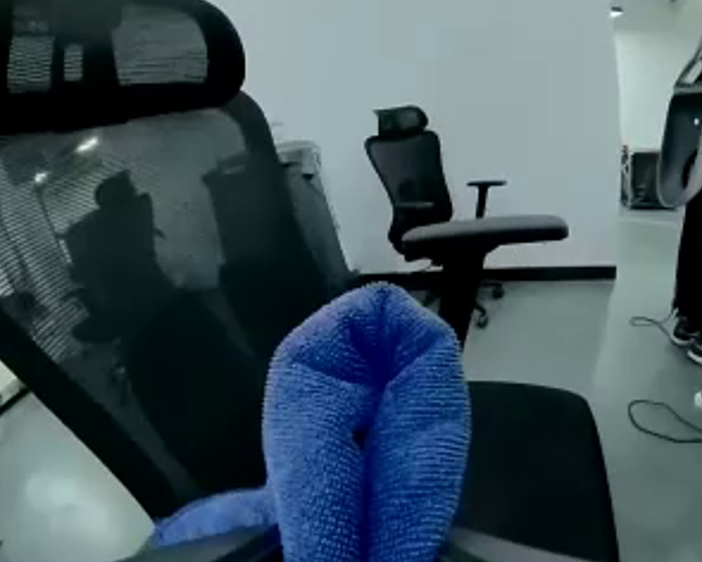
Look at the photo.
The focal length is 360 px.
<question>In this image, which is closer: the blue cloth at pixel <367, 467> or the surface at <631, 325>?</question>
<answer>the blue cloth at pixel <367, 467></answer>
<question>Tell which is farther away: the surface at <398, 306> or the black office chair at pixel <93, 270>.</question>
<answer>the black office chair at pixel <93, 270></answer>
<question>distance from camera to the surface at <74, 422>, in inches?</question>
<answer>9.5 inches</answer>
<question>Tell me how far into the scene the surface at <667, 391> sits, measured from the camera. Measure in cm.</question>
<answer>111.8 centimetres</answer>
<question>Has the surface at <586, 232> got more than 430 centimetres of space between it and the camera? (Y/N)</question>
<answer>N</answer>
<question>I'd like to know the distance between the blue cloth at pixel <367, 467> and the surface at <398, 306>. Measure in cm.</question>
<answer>4.4 centimetres</answer>
